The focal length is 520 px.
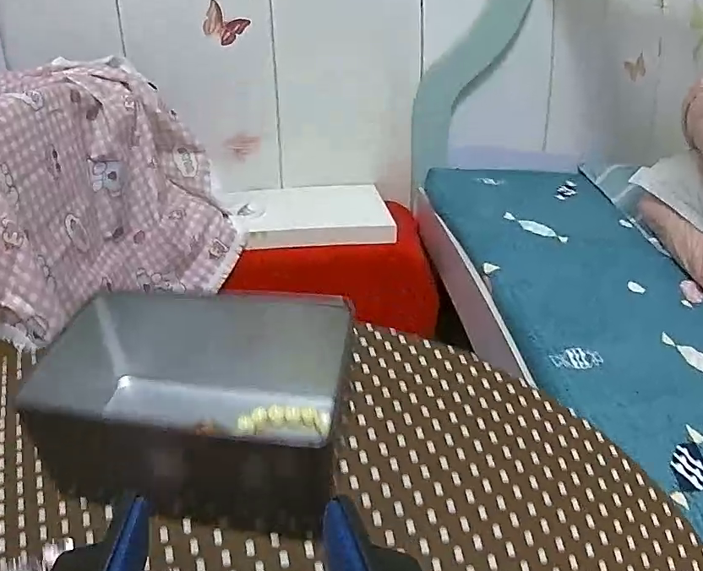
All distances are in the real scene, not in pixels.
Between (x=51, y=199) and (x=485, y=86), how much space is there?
115.5 cm

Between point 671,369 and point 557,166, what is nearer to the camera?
point 671,369

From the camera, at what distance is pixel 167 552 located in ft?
0.66

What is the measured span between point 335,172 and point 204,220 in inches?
18.22

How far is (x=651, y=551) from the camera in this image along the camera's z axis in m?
0.20

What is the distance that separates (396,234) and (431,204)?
0.18 m

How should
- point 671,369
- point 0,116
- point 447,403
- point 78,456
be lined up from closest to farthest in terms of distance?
point 78,456 < point 447,403 < point 0,116 < point 671,369

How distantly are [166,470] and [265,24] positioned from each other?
4.342 feet

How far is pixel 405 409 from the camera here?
288mm

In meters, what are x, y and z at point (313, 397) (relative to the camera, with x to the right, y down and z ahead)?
(-0.021, 0.062, 0.285)

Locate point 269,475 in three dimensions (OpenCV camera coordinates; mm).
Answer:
(-30, 72, 189)

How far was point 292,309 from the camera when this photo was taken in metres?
0.26

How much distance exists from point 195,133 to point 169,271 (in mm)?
465

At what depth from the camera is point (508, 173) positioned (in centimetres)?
148.1

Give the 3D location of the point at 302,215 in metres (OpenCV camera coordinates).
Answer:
(-0.117, -0.175, 1.300)

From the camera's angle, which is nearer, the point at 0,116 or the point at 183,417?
the point at 183,417

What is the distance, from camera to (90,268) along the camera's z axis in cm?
93.8

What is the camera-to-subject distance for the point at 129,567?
0.08 metres

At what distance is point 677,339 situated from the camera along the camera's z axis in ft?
2.79

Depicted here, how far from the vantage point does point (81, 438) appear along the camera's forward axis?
7.52 inches

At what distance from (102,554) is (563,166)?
168.0cm

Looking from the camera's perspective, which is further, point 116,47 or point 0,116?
point 116,47

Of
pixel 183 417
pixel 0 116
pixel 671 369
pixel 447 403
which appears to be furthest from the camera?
pixel 671 369
